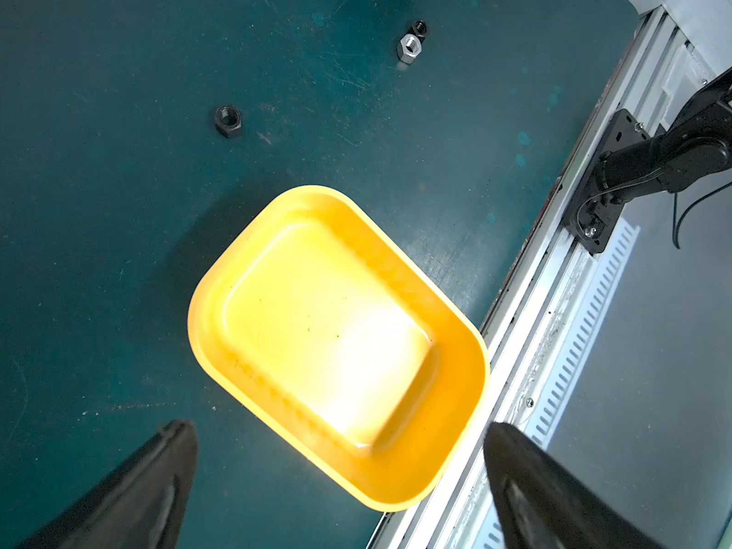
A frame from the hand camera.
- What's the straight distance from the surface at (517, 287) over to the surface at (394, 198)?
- About 18.1 centimeters
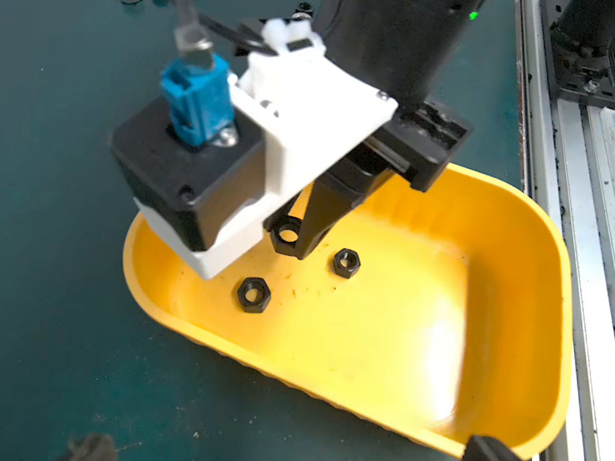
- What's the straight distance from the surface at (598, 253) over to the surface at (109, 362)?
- About 36.8 centimeters
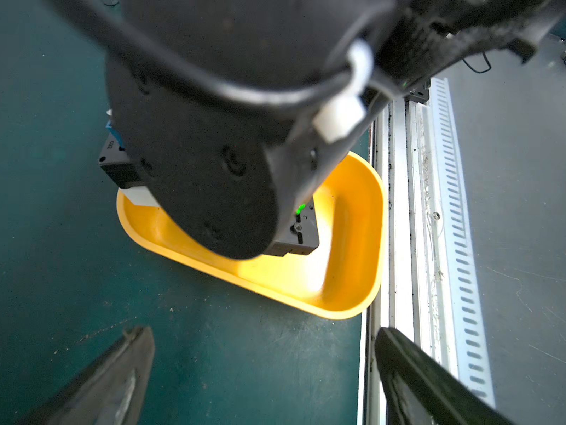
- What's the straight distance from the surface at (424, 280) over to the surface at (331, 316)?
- About 16.7 centimeters
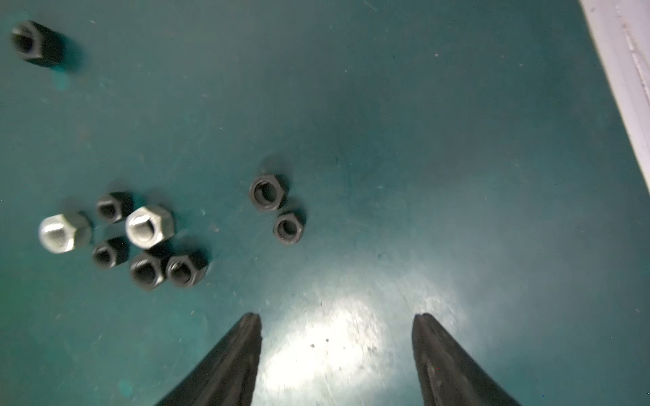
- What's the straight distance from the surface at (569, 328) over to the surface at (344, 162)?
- About 17.4 centimeters
